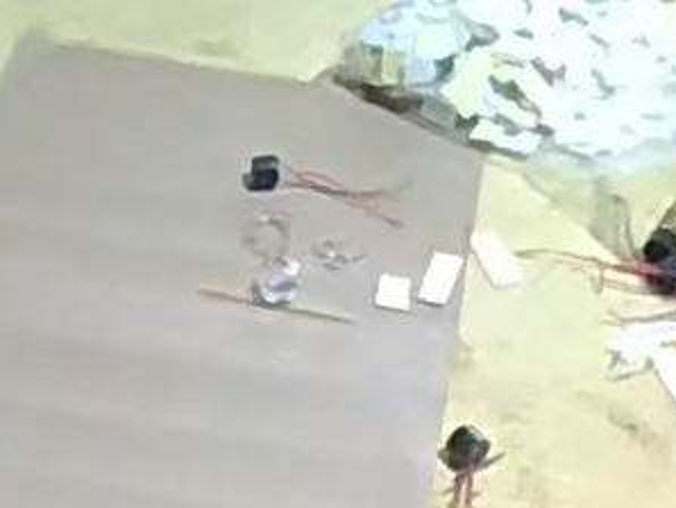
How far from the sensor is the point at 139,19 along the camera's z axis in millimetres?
670

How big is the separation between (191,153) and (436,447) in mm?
179

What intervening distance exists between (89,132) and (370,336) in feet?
0.52

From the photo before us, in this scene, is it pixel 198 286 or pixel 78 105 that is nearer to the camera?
pixel 198 286

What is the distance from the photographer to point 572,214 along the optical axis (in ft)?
1.94

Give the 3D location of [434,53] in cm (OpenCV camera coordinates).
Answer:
(4.0, -8.3, 62.9)

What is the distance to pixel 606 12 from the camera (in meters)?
0.64

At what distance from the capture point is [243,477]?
18.76 inches

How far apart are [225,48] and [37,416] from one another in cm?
23.1

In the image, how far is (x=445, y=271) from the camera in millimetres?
559

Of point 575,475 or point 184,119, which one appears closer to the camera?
point 575,475

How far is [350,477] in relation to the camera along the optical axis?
18.87 inches

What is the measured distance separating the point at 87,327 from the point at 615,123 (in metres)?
0.24

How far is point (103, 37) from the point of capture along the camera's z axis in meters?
0.66

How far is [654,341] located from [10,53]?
11.70 inches

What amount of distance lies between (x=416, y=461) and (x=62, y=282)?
0.484ft

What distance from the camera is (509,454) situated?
0.49 m

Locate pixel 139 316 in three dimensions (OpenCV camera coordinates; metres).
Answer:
(-0.071, 0.022, 0.528)

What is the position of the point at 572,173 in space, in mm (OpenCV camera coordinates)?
(95, -32, 613)

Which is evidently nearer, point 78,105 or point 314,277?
point 314,277

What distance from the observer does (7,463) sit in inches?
18.64

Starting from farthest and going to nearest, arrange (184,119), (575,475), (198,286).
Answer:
1. (184,119)
2. (198,286)
3. (575,475)

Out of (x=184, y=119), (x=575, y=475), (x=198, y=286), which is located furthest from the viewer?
(x=184, y=119)
